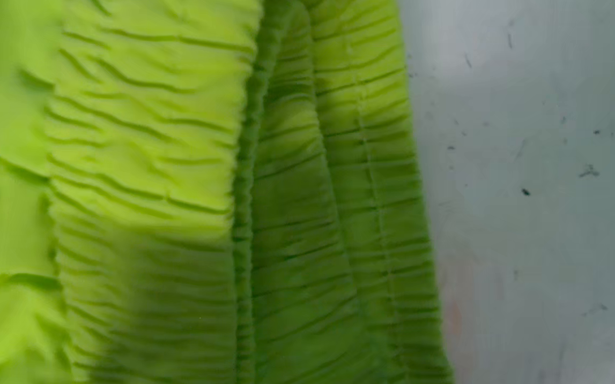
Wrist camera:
### What distance separates the point at (x=542, y=133) from the point at (x=231, y=3) in centimetres? Tell me briefly.
11.1 cm

### Using depth, how far is the point at (x=289, y=210) from the point at (x=364, y=217) in centimetres? Tell me briefly.
Just about 2.2 cm.

### What distance separates the point at (x=289, y=210) from the camera in centimetres? Tell me briefly.
Roughly 9.9 cm from the viewpoint.

### Please tell me the depth of the point at (x=549, y=257) as seen from the camera. (in centimetres) Tell me briefly.
13.1 cm, roughly.

### What's the as-the-crow-flies distance from the point at (x=146, y=71) to the point at (x=198, y=38) in centimetres? Tell me briefly.
Estimated: 1.3 cm.

